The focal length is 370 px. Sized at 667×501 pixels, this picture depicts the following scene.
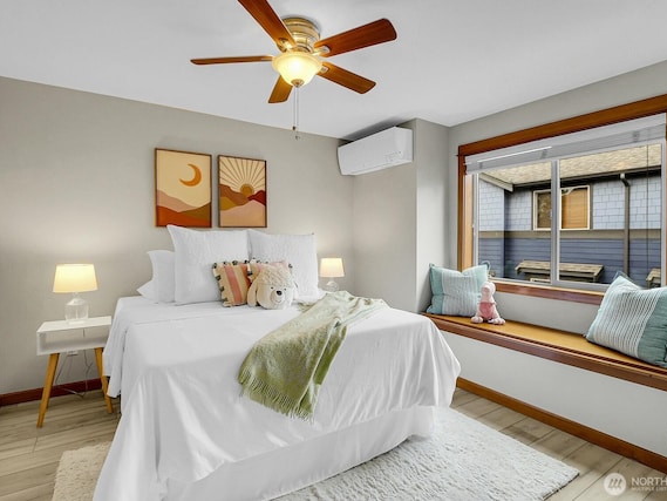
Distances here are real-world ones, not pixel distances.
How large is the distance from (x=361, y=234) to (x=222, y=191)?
64.5 inches

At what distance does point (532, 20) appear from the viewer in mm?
2009

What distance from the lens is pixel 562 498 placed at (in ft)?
5.99

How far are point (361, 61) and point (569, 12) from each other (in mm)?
1179

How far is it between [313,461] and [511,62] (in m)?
2.73

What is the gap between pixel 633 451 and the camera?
2162 mm

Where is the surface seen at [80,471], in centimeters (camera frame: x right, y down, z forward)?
(-135, 118, 201)

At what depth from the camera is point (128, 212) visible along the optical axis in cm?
323

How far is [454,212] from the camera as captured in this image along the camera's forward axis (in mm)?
3873

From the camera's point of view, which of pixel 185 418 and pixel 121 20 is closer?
pixel 185 418

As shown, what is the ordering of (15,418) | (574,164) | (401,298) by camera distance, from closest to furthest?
(15,418) → (574,164) → (401,298)

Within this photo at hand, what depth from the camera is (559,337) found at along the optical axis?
9.23ft

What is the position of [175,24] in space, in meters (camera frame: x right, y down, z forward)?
(-0.87, -1.25, 2.07)

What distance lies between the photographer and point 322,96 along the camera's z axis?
122 inches

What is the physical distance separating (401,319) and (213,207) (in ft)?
7.35

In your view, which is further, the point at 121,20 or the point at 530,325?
the point at 530,325

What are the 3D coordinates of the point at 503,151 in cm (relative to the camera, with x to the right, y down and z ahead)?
(156, -90, 342)

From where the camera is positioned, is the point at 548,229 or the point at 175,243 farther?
the point at 548,229

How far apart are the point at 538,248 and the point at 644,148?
1.09 m

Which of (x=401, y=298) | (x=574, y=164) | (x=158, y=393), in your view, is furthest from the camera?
(x=401, y=298)

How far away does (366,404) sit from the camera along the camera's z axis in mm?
1952

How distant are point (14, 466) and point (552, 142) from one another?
423 cm

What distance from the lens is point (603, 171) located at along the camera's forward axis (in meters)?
2.98
